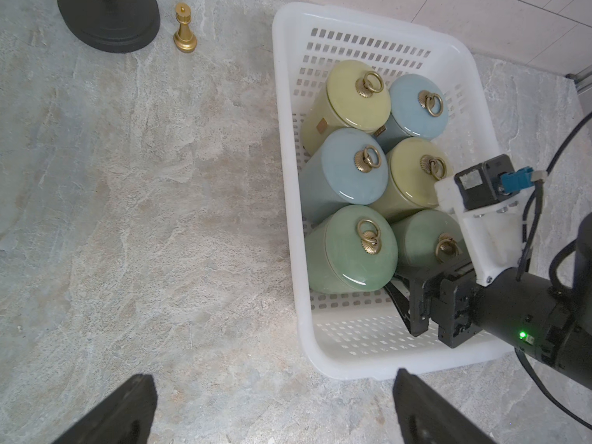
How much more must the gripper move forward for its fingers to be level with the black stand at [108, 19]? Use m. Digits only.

0.322

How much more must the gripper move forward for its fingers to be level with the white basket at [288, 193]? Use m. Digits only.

0.157

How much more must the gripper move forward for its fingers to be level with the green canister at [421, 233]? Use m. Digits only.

0.174

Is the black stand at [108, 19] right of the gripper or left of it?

left

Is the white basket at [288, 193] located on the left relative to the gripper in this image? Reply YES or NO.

NO.

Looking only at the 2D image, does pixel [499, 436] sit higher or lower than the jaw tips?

Lower.

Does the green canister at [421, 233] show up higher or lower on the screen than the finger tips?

Higher.

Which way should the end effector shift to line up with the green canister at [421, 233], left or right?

right

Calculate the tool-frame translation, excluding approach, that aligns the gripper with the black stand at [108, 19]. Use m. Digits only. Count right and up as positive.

(-0.199, 0.161)

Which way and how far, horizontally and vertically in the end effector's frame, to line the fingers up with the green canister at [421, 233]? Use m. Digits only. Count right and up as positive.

(0.147, -0.031)

